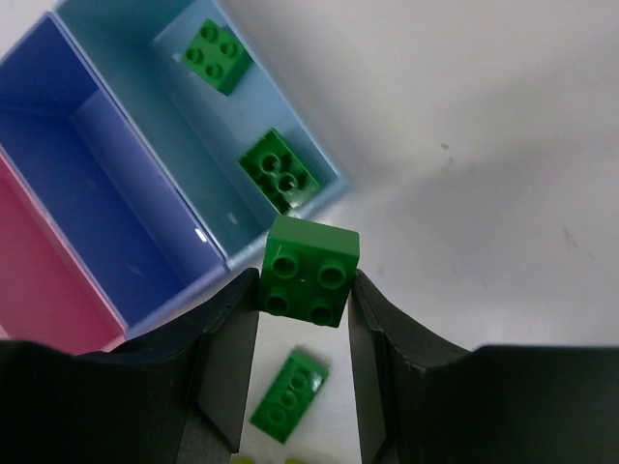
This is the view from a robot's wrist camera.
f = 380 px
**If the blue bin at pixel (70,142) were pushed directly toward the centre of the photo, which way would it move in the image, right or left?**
right

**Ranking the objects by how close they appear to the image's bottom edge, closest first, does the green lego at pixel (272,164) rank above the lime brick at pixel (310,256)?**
no

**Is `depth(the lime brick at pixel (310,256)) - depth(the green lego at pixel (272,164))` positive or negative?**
negative

